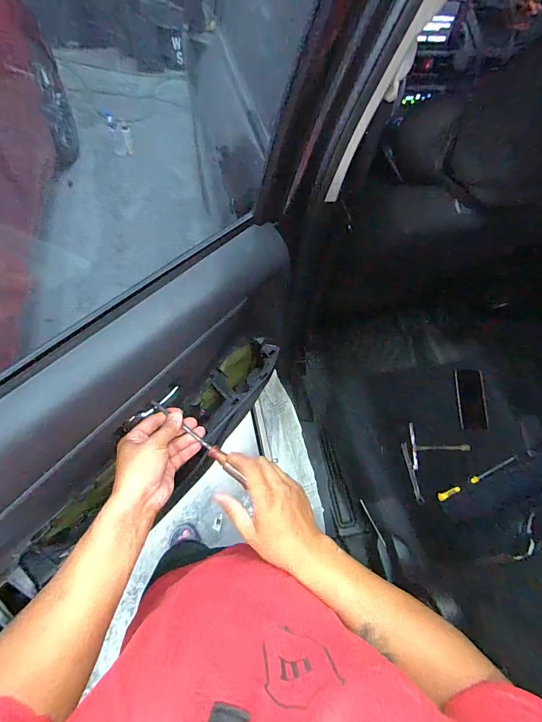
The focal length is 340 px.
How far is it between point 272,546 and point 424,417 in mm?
641

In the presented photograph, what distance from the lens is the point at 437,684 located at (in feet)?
1.150

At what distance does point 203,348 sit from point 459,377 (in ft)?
2.343

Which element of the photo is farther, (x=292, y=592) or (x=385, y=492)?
(x=385, y=492)

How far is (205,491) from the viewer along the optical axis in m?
1.390

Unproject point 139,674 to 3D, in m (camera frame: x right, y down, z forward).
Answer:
(-0.096, 0.228, 0.246)

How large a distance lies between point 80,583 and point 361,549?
2.603 feet

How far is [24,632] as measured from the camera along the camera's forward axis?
1.085 feet

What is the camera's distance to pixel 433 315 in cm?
93.4

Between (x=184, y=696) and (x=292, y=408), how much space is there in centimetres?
92.1

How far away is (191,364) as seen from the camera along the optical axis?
657mm

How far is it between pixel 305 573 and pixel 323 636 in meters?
0.083

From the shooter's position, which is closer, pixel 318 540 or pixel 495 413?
pixel 318 540

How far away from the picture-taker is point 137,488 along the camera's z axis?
0.406 metres

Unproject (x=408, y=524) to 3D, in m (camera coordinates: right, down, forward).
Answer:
(0.331, 0.393, 0.812)

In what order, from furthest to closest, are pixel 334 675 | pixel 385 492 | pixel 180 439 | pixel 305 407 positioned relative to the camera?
pixel 305 407 → pixel 385 492 → pixel 180 439 → pixel 334 675

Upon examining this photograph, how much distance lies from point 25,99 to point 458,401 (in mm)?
1606

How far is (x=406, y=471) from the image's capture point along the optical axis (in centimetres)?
85.4

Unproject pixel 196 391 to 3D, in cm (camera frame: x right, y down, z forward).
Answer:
(-15.0, 6.0, 67.4)

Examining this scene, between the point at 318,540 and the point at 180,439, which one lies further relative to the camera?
the point at 180,439

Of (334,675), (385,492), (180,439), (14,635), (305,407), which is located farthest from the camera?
(305,407)

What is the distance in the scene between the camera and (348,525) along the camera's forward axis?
0.973 meters

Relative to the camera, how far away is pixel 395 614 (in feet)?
1.271
